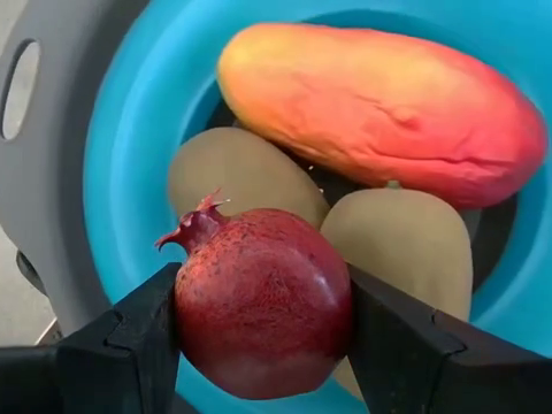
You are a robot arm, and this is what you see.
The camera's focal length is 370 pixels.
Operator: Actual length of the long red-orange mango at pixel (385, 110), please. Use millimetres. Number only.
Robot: 112
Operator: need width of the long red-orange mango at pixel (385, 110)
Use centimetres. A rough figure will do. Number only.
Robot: 5
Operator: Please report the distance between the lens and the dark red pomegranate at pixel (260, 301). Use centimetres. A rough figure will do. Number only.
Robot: 8
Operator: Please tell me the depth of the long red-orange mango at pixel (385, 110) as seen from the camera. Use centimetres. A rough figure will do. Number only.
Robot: 11
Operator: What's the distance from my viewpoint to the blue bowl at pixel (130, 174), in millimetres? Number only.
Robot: 138
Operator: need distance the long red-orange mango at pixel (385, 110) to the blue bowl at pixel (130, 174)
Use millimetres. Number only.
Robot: 89
